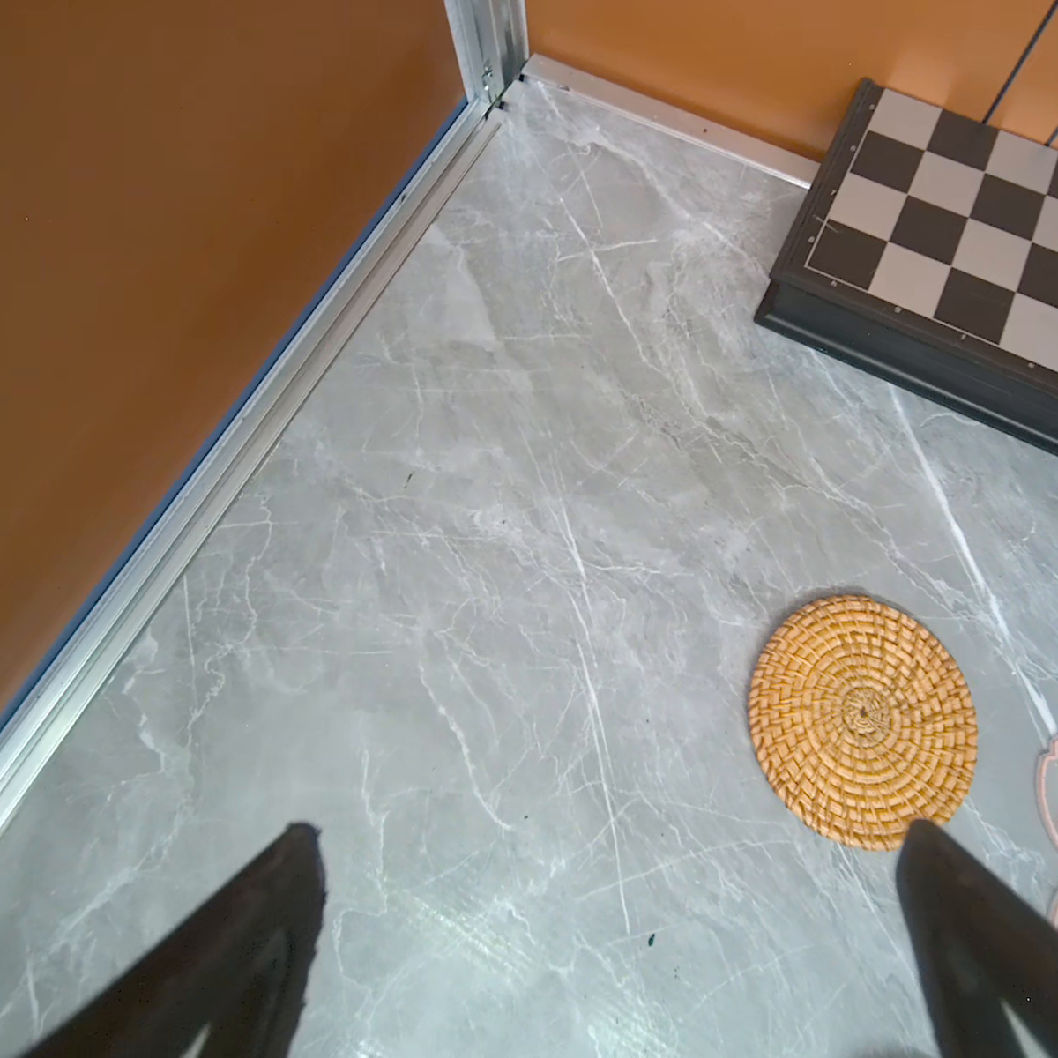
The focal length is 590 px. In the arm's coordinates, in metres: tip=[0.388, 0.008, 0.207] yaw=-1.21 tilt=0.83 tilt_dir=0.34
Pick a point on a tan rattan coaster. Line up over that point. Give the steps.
Tan rattan coaster: at (864, 725)
Spot straight below the gripper: (596, 798)
Offset right in the image ≈ 0.127 m
Offset up in the image ≈ 0.029 m
Image right, in the arm's axes = (cos(yaw), sin(yaw)) = (cos(-1.21), sin(-1.21)) = (0.353, -0.936)
Image up, in the arm's axes = (-sin(yaw), cos(yaw)) = (0.936, 0.353)
Move = offset right × image right + offset up × image up = 0.127 × (0.353, -0.936) + 0.029 × (0.936, 0.353) = (0.072, -0.109) m
Goal = tip + move = (0.388, 0.008) + (0.072, -0.109) = (0.460, -0.101) m
Distance to move = √(0.072² + (-0.109)²) = 0.131 m
Lined up to begin with (within 0.02 m)? 0.131 ≥ 0.02, so no
